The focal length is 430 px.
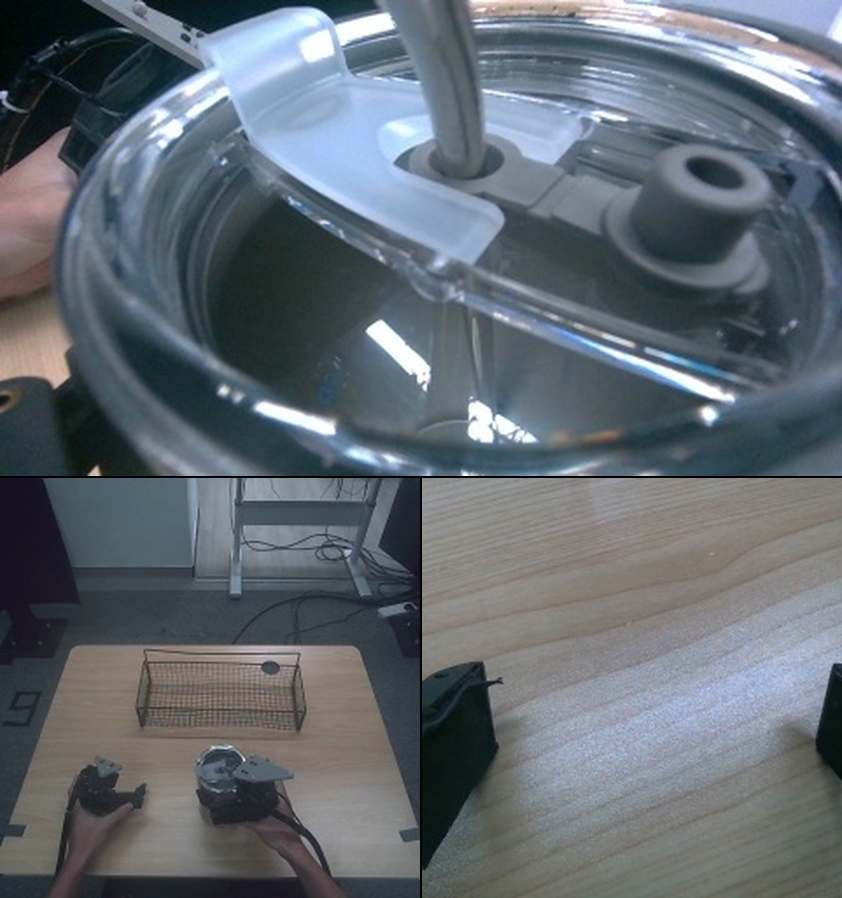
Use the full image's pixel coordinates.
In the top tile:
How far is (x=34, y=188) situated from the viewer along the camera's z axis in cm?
20.8

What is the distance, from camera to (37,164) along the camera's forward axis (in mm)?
216

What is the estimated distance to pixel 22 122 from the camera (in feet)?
0.750

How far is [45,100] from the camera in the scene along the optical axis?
22.5 cm

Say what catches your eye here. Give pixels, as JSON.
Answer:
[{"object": "grey rubber seal", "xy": [536, 183]}, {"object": "metal straw", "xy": [443, 68]}, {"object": "clear lid", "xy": [437, 246]}, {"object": "grey plug", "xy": [707, 209]}]

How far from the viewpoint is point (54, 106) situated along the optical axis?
0.228 metres
